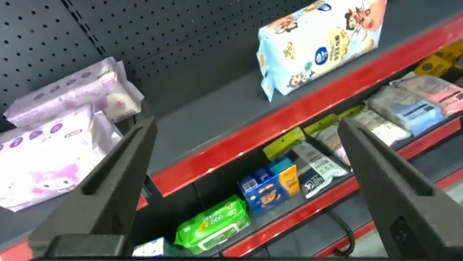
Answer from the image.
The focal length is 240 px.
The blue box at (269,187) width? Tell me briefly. About 15.7 centimeters.
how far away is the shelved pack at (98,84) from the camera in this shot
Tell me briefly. Approximately 42.8 centimeters.
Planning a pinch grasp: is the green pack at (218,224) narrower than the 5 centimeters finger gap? No
